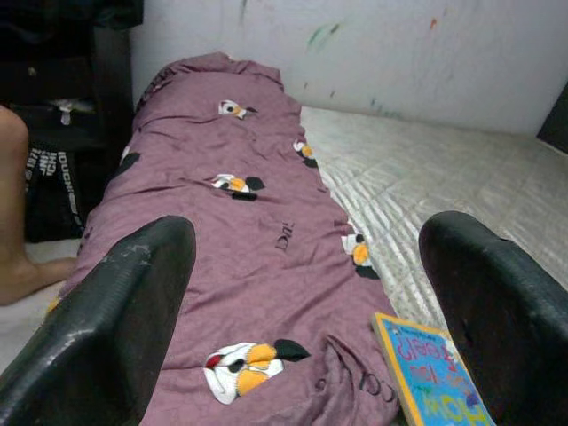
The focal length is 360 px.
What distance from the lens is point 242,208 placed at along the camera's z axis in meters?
0.734

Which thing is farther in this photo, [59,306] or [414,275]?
[414,275]

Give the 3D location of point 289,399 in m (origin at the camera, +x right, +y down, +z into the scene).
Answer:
(0.004, 0.186, 0.362)

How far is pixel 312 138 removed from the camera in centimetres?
117.0

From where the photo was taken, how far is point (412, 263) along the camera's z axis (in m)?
0.709

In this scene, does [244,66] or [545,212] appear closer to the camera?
[545,212]

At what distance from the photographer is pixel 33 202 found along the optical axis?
101.5 cm

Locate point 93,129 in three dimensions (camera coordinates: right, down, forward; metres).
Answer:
(-0.565, -0.250, 1.059)

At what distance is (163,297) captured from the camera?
7.9cm

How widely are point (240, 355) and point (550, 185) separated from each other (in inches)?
49.49

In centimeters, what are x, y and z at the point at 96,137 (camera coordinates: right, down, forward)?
(-55.4, -22.6, 105.4)

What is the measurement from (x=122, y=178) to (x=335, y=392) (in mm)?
625

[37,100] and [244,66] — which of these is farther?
[244,66]

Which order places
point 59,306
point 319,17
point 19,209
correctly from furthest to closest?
point 319,17 > point 19,209 > point 59,306

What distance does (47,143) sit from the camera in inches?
39.22

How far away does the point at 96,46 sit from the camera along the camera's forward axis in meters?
0.949

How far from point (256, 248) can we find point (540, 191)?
3.357 feet

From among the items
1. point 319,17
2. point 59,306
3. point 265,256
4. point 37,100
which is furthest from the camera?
point 319,17

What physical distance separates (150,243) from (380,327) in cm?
47.1

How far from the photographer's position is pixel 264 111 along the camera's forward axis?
3.895 feet

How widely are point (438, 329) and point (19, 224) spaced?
912 mm

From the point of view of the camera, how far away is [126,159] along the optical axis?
85.6 centimetres

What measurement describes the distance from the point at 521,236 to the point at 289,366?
2.403ft
